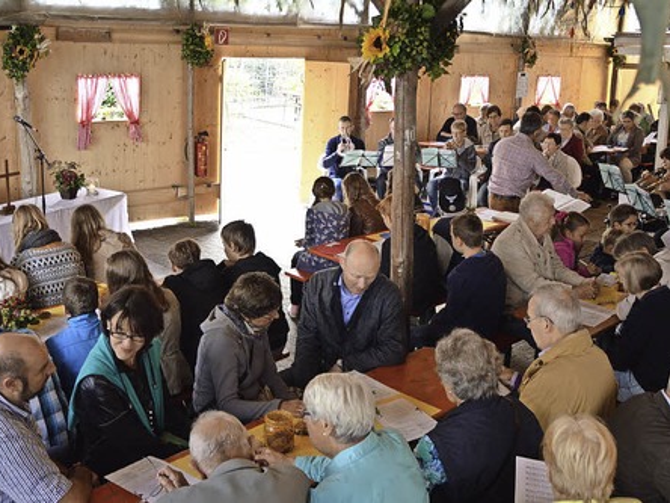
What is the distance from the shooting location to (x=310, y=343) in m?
5.09

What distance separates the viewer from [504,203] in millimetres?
9412

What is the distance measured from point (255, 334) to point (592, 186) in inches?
465

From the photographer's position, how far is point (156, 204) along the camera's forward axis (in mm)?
12226

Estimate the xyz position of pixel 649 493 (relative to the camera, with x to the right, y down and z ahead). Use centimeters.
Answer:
(128, 98, 339)

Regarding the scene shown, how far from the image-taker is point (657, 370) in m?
4.90

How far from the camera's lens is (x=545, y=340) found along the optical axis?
13.7 ft

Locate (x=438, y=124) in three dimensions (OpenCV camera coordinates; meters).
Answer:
(2.02, -2.48, 16.24)

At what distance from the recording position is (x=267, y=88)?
22294mm

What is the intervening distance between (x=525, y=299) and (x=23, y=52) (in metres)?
6.86

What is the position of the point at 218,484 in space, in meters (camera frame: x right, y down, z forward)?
(-0.37, 0.74, 2.63)

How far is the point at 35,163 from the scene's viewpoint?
34.5ft

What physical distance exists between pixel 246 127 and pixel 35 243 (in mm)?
15137

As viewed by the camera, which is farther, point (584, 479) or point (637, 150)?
point (637, 150)

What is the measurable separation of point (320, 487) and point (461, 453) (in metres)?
0.69

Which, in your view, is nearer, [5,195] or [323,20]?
[5,195]

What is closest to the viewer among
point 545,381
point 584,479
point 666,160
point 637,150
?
point 584,479

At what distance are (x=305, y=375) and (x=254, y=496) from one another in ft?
7.94

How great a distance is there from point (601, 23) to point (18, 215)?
1663cm

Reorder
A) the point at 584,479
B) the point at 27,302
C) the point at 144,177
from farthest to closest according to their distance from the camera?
the point at 144,177 > the point at 27,302 > the point at 584,479

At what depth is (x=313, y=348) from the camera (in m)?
5.10

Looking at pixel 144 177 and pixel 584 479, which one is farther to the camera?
pixel 144 177

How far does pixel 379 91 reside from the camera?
1490cm
